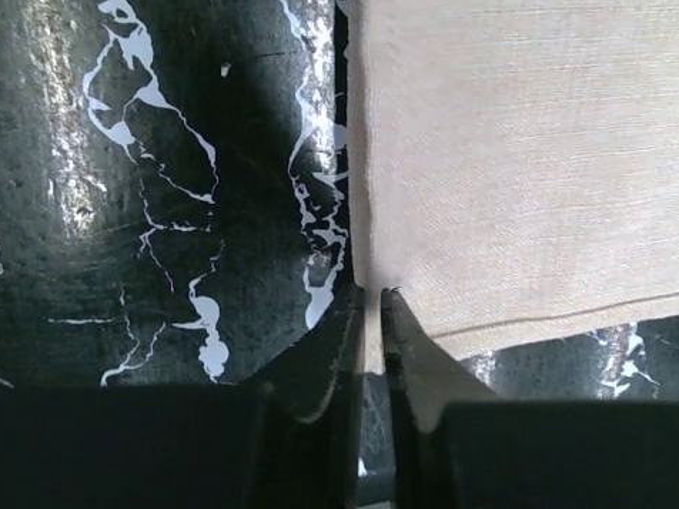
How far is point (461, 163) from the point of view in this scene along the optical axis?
0.16 m

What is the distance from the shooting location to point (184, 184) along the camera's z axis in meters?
0.14

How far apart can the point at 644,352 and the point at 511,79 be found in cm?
13.6

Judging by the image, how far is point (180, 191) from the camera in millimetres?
146

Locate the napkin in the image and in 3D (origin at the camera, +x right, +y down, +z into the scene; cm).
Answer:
(581, 96), at (7.0, -4.6, 15.4)

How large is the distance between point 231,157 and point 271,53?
0.092 ft

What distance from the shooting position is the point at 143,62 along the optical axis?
130 mm

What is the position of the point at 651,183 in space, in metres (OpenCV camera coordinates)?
(0.103, -0.023, 0.174)

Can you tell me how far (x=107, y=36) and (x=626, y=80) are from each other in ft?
0.46

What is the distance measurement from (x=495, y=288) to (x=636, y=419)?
150 millimetres

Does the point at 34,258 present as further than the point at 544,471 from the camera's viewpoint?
Yes

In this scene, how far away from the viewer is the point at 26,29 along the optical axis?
0.12 m

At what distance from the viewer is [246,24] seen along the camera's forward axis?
130 millimetres

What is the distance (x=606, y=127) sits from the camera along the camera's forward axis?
161 millimetres

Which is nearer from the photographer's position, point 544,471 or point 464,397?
point 544,471

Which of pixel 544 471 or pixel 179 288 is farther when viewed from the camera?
pixel 179 288

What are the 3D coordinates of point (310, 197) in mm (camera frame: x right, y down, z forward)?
(-8, -16, 154)

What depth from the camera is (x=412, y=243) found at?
165 millimetres
